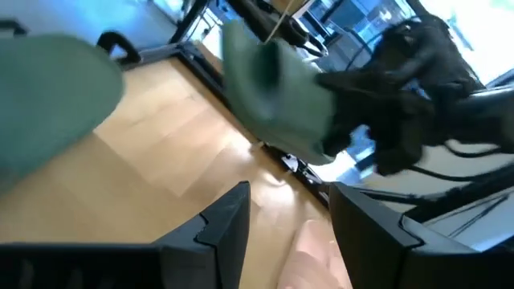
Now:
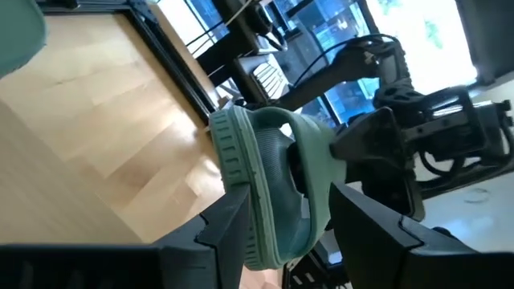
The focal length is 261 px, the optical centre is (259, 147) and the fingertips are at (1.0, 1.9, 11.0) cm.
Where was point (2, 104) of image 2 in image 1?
[104, 143]
